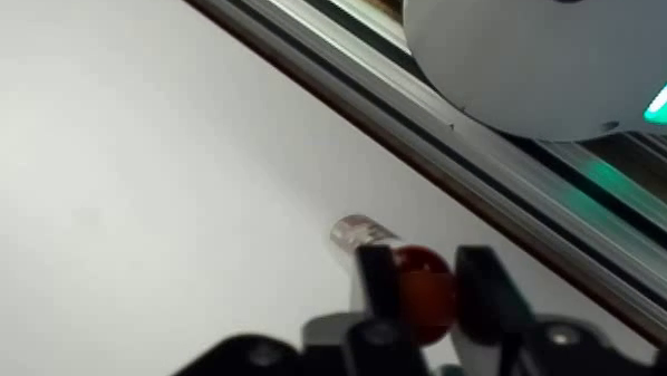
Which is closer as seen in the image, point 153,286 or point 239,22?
point 153,286

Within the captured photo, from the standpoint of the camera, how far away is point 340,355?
0.130 metres

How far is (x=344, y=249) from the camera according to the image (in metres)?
0.419

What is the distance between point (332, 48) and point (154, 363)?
18.6 centimetres

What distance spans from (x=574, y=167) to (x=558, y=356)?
0.300 m

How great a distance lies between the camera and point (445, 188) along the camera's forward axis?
44.4cm

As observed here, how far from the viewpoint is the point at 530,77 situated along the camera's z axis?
382mm

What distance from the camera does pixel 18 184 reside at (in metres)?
0.415

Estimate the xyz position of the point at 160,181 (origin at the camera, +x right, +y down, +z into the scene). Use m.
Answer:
(-0.091, -0.003, 0.425)

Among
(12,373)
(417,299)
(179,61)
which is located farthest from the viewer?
(179,61)

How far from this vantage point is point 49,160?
0.423m

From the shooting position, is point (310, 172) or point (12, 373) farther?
point (310, 172)

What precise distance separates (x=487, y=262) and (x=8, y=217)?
31.5 cm

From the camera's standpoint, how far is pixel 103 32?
463mm

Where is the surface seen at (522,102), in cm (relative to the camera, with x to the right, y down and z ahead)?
(8.9, -4.0, 39.6)

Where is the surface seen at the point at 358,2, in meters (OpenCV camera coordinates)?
(0.013, -0.101, 0.452)

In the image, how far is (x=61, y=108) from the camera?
0.437m

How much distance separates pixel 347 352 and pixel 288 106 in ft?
1.110

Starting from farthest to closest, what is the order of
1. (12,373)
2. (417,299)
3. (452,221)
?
(452,221)
(12,373)
(417,299)

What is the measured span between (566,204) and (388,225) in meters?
0.087

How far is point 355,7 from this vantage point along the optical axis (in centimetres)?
44.9

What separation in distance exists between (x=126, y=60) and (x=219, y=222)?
113mm
